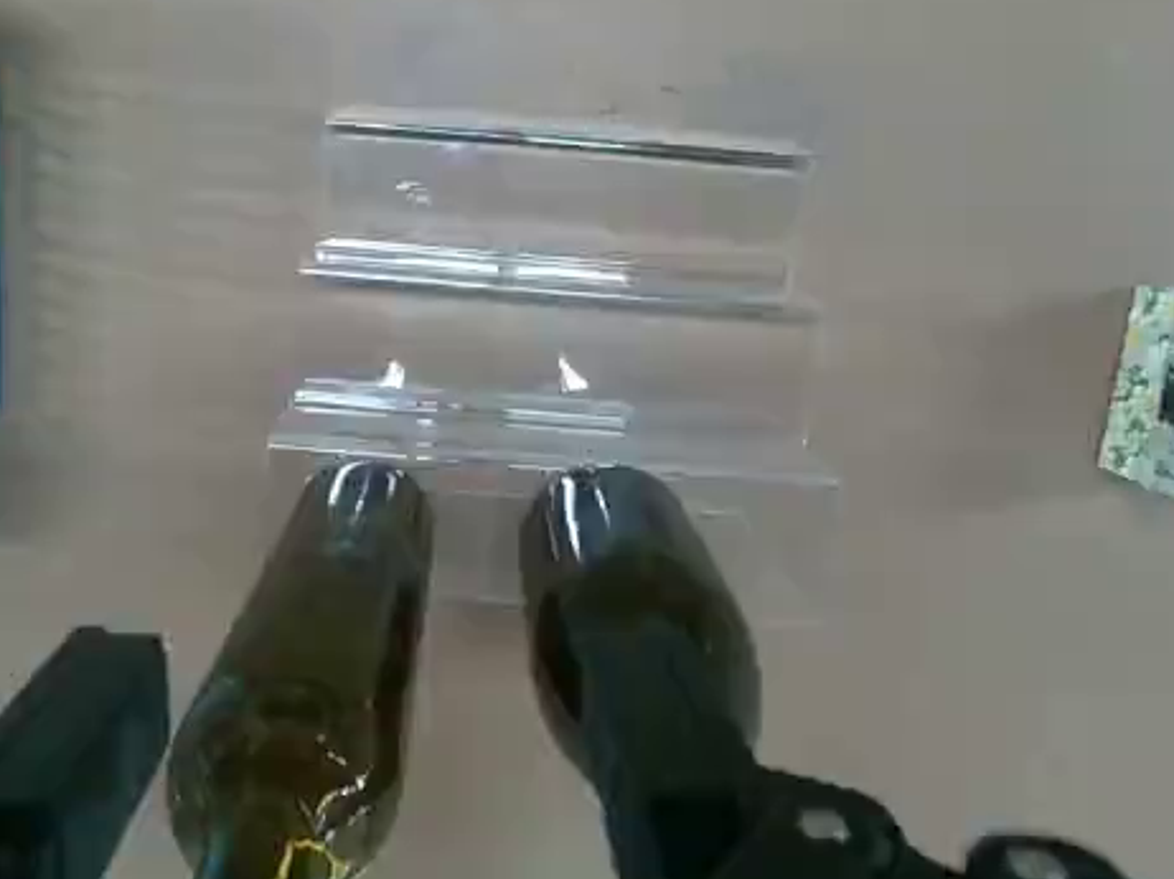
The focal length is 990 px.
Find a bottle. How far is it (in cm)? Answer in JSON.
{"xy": [288, 748], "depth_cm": 28.1}
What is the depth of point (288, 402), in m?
0.637
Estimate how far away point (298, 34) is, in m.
0.597
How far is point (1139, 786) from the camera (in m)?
0.670
